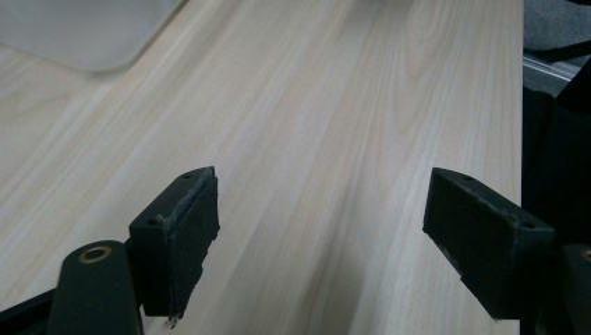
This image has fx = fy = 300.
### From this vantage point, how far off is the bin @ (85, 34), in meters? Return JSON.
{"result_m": 0.173}

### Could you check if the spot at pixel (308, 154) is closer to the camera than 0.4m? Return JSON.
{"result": true}

